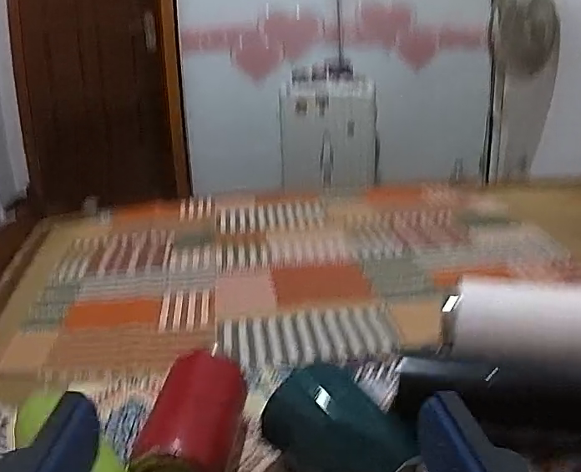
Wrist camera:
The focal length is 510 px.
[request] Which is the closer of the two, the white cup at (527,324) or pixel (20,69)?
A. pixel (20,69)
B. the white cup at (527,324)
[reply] B
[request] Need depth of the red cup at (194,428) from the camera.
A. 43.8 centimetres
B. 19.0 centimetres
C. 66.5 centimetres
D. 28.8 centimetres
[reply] D
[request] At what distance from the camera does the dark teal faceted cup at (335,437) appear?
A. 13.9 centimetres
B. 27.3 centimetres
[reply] B
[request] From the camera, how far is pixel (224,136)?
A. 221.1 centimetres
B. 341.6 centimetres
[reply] A
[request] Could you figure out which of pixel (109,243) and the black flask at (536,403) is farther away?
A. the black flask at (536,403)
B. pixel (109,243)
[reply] B
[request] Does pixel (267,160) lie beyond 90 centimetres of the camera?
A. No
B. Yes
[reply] B
